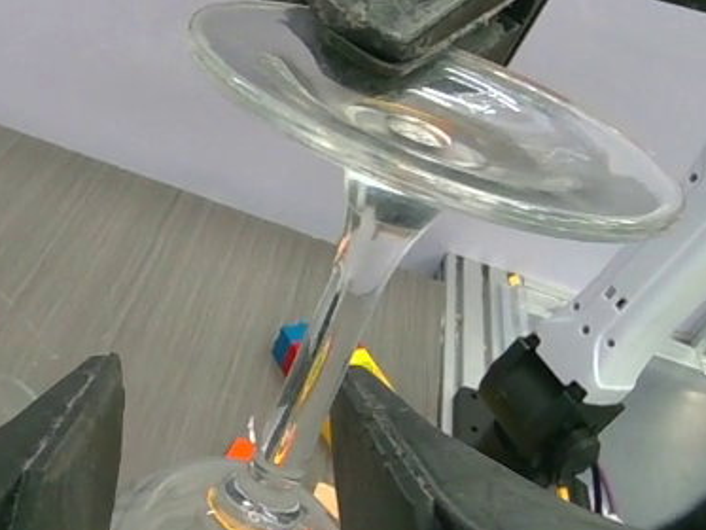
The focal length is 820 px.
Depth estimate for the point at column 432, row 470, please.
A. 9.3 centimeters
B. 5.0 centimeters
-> A. 9.3 centimeters
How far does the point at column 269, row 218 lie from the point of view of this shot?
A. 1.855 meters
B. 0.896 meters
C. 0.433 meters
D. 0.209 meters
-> B. 0.896 meters
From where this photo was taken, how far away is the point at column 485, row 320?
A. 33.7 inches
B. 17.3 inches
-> A. 33.7 inches
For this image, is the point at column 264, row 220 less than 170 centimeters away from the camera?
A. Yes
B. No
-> A. Yes
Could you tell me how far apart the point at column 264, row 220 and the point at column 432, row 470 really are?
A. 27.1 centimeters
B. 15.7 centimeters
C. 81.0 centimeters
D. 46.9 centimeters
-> C. 81.0 centimeters
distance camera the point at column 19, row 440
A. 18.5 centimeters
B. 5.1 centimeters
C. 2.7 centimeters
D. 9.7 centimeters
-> D. 9.7 centimeters
